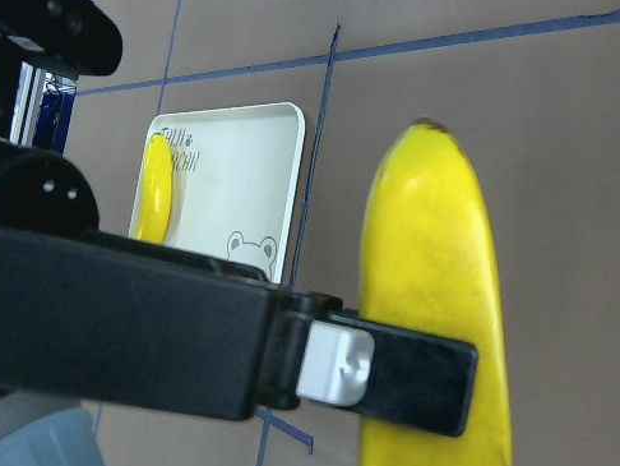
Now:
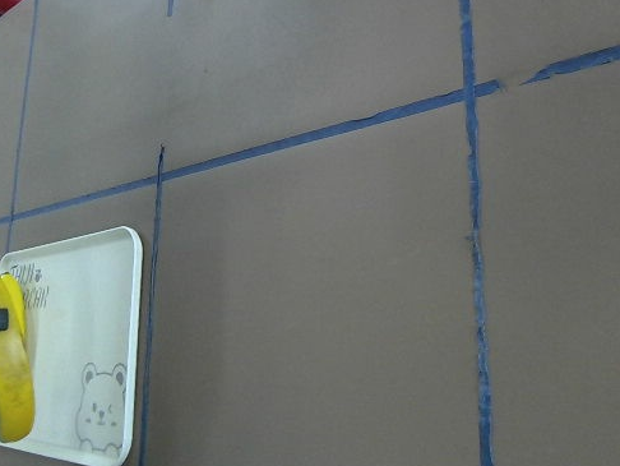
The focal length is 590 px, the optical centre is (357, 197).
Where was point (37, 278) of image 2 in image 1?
[188, 143]
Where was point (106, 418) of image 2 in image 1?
hidden
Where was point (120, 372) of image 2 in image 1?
[269, 244]
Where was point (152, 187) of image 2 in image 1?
[322, 66]
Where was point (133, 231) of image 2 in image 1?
[298, 109]
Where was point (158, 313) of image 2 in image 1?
[316, 194]
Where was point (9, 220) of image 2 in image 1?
[162, 82]
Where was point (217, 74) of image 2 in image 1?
out of view
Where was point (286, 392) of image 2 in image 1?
hidden
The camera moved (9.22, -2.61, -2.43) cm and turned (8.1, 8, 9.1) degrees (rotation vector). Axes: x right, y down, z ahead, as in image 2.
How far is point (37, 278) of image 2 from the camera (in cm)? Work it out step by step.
In image 1: (188, 143)
Lens distortion: small
Without the rotation = (188, 143) rotated by (-8.1, -8, -9.1) degrees = (95, 261)
Parallax in x = 95 - 37 = 58 px
Pixels from centre = 95 - 357 = -262 px
Depth = (focal length * move right - pixels from centre * move ahead) / parallax = (590 * 9.22 - (-262) * (-2.43)) / 58 = (5439.8 - 636.66) / 58 = 4803.14 / 58 = 82.8 cm
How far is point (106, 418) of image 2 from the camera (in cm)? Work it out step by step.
In image 1: hidden, so can't triangulate
Depth by eye ~ 67.0 cm
